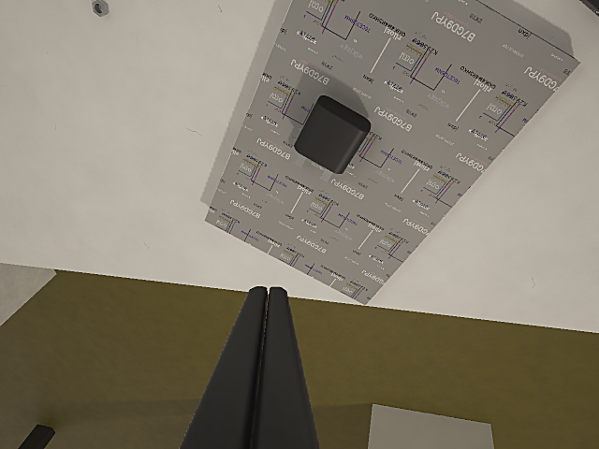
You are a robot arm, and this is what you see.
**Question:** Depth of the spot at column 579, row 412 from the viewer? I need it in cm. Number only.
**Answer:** 159

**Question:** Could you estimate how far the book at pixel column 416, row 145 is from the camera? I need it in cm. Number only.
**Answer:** 29

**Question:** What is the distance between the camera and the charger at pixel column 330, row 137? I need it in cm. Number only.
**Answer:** 28

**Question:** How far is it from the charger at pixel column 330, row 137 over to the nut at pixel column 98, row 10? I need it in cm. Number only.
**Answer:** 20

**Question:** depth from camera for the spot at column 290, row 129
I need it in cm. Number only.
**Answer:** 31

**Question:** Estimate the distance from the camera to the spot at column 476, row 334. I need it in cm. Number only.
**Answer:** 149

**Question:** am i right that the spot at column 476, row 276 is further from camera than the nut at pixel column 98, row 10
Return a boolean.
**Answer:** true

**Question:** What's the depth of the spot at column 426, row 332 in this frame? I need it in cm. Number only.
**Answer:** 154

